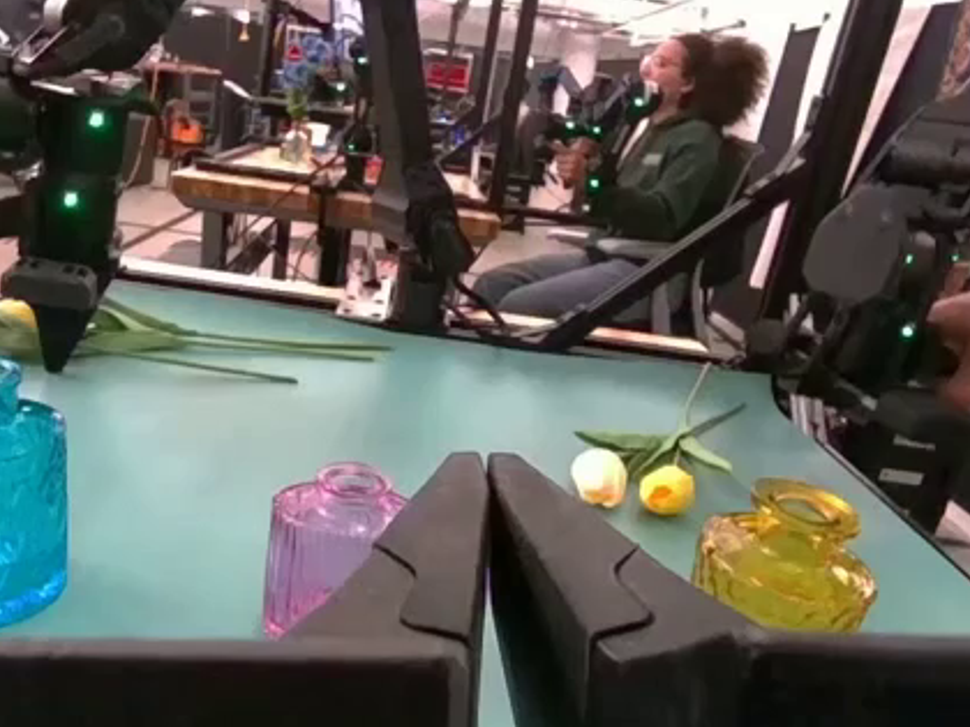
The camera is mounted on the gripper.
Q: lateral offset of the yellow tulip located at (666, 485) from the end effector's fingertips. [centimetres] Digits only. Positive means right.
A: 14.8
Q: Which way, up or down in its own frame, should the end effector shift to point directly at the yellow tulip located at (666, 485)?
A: down
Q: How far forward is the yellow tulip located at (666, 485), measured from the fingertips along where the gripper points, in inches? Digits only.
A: 13.3
